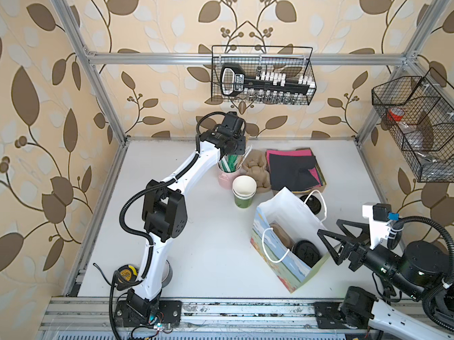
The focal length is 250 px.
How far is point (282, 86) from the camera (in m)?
0.84
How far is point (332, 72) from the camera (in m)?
0.99
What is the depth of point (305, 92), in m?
0.87
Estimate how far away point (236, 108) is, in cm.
112.9
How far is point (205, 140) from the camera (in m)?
0.68
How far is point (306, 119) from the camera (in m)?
1.17
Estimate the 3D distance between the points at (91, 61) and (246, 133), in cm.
71.7
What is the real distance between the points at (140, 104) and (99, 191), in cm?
42.5
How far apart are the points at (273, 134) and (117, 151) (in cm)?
78.5
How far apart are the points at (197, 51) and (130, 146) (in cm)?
56.9
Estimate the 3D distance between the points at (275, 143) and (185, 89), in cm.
49.2
